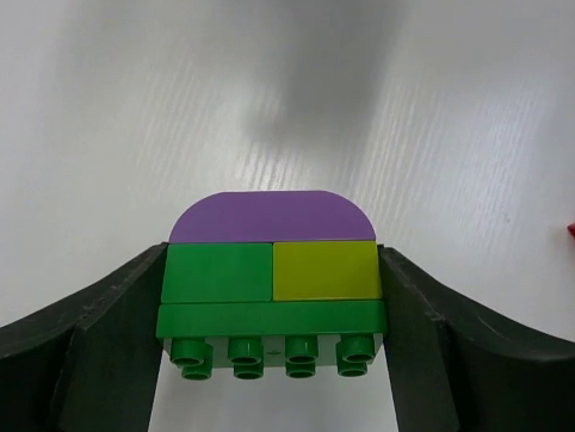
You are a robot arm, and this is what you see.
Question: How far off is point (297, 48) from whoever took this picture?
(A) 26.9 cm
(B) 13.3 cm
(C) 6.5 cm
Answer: (A) 26.9 cm

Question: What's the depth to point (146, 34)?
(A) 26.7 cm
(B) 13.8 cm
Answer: (A) 26.7 cm

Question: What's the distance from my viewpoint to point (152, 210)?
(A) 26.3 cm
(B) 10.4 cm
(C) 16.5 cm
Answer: (A) 26.3 cm

